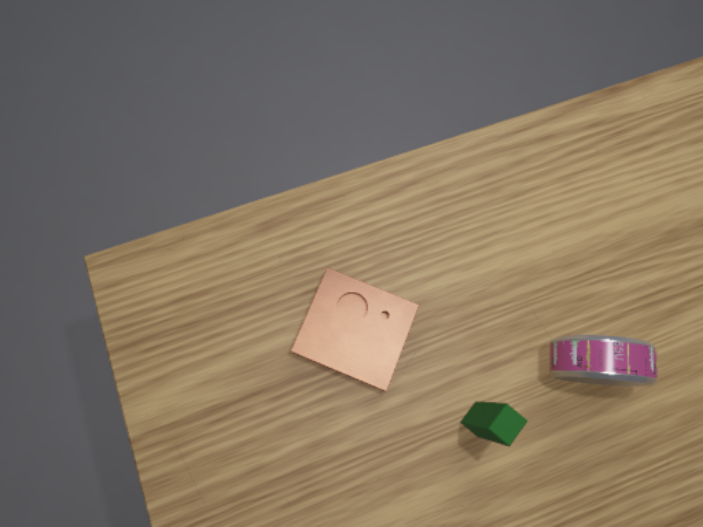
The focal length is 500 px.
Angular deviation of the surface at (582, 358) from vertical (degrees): 44
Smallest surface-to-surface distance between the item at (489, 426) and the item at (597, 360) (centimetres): 5.8
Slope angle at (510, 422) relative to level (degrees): 0
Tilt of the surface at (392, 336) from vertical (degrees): 90
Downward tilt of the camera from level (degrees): 75
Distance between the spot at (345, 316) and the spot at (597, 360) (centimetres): 21.9
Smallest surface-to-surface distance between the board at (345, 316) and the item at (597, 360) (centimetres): 12.2
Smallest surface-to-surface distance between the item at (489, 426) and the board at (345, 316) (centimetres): 7.5
